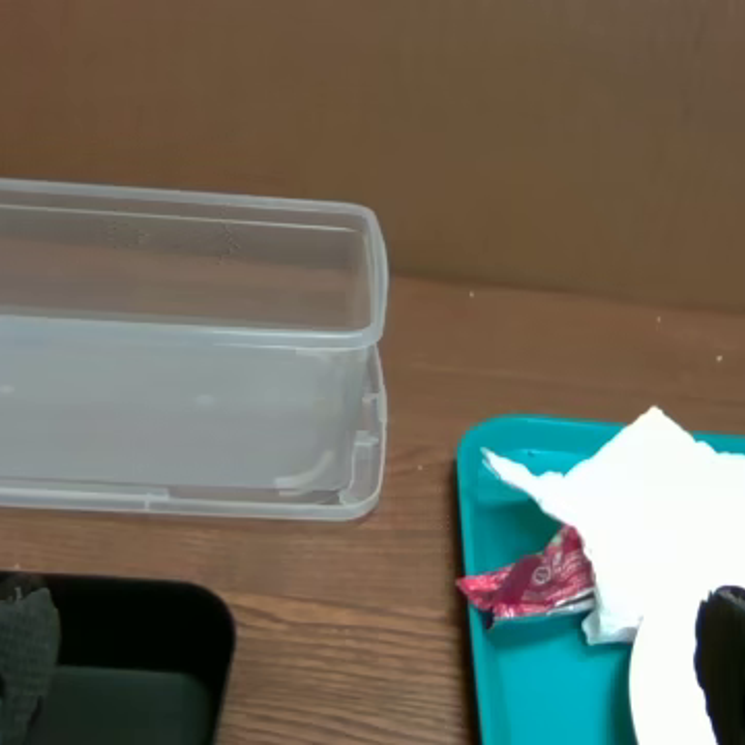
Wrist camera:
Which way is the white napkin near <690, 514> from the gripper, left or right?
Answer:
right
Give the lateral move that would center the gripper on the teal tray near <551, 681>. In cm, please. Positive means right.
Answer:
6.8
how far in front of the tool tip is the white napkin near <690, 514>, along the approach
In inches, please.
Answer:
7.8
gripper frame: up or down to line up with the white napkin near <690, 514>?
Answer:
down
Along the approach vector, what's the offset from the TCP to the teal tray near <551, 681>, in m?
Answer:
0.117
